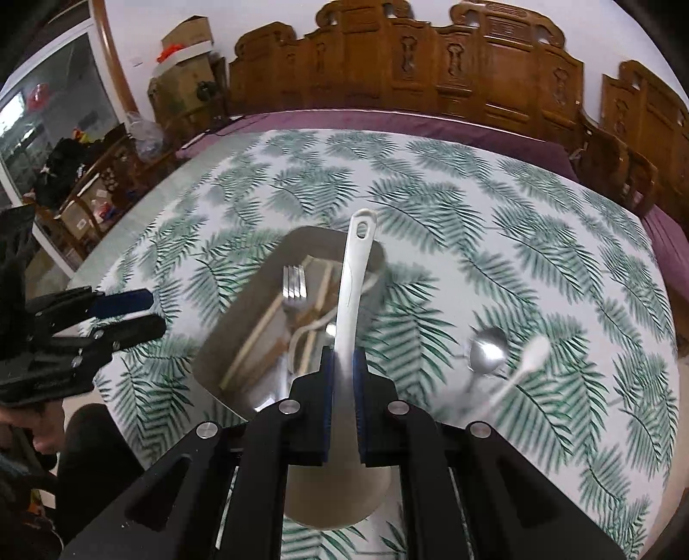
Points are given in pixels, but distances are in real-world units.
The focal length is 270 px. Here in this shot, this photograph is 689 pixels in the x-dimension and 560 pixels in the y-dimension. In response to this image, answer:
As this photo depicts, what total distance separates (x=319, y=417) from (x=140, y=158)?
2.007 m

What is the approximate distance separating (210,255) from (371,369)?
311 millimetres

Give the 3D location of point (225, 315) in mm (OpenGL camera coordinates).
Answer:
(-117, -25, -245)

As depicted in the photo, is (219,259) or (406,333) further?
(219,259)

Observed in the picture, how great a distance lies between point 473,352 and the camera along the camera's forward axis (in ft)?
0.743

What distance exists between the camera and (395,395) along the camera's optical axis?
0.302 feet

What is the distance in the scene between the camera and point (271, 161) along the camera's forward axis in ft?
1.874

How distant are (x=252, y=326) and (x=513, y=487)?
285mm

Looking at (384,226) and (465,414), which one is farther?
(384,226)

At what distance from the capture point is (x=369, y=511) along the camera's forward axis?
0.100m

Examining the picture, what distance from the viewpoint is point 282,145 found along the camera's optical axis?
62.8cm

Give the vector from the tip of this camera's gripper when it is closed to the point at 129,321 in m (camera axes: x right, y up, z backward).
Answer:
(-0.140, 0.017, -0.002)

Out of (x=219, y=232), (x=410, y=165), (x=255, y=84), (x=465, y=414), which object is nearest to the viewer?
(x=465, y=414)

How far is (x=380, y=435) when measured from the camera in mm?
72

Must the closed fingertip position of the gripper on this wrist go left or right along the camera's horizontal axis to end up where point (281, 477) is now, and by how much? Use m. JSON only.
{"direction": "left", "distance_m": 0.017}

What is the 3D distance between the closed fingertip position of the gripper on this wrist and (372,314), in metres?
0.152

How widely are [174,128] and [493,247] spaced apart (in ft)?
6.402

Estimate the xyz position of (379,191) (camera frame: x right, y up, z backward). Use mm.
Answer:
(61, 167, -422)

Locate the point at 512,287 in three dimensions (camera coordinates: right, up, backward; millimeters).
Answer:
(204, 4, -274)

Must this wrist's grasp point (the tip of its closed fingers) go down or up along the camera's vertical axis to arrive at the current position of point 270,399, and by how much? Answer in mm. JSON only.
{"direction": "down", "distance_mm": 71}

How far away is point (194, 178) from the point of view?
0.627 m

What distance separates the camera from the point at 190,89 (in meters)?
1.207

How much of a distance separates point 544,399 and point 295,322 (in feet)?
0.925

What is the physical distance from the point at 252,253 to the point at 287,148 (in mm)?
391

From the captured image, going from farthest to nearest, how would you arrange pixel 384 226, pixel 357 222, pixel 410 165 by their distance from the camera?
1. pixel 410 165
2. pixel 384 226
3. pixel 357 222

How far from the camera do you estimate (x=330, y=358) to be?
11.4cm

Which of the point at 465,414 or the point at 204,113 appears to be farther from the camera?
the point at 204,113
